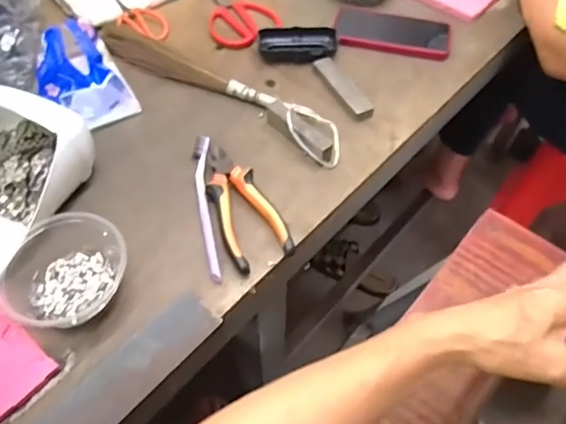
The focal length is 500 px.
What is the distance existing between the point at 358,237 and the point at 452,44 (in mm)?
717

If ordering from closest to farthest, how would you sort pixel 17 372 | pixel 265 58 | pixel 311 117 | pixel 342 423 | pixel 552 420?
pixel 342 423 < pixel 552 420 < pixel 17 372 < pixel 311 117 < pixel 265 58

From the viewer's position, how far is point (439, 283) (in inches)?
20.62

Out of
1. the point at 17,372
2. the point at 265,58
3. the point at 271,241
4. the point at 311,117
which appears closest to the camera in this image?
the point at 17,372

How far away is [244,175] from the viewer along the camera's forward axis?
52.9 cm

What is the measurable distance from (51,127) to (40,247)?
0.116 metres

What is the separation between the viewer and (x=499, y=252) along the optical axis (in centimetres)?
54.6

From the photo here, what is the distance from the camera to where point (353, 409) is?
316 millimetres

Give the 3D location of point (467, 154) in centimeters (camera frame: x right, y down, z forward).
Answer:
(42.8, -13.4, 115.0)

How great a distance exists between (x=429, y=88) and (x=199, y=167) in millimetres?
324

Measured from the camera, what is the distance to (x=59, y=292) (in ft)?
1.533

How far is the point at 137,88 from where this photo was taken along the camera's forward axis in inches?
24.84

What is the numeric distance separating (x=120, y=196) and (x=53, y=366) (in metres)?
0.178

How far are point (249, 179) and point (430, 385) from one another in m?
0.265

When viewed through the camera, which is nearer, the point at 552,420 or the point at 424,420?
the point at 552,420

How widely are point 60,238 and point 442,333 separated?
35.9 cm

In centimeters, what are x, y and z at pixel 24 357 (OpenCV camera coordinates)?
(-21.8, 12.2, 43.1)

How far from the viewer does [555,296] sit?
34.2 centimetres

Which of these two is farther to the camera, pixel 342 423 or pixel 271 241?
pixel 271 241

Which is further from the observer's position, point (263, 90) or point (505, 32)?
point (505, 32)

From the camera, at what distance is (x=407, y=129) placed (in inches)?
23.74

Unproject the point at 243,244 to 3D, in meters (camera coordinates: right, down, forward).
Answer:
(-0.040, 0.033, 0.513)

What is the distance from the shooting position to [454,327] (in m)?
0.333
